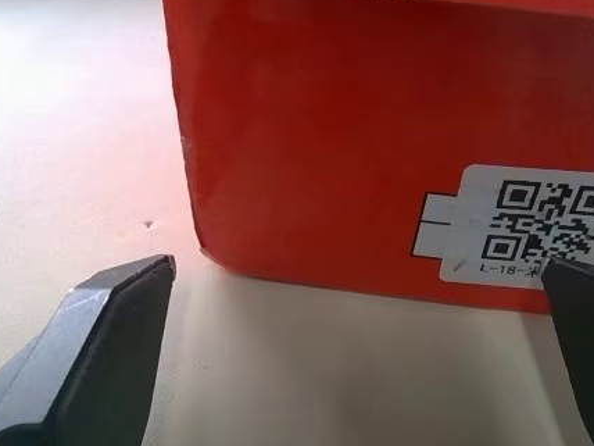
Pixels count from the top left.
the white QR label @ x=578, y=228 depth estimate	98 mm
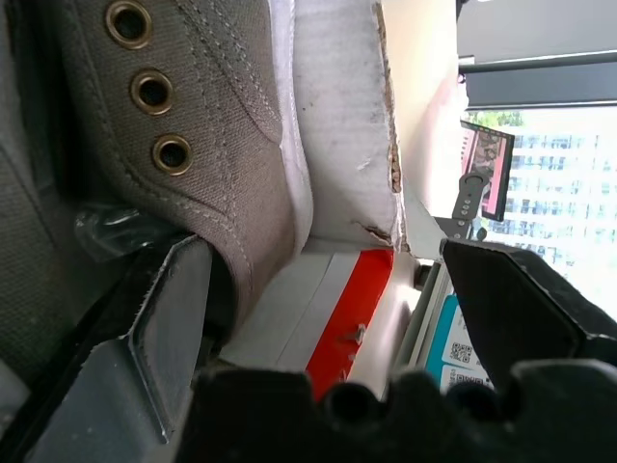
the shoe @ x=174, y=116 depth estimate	77 mm
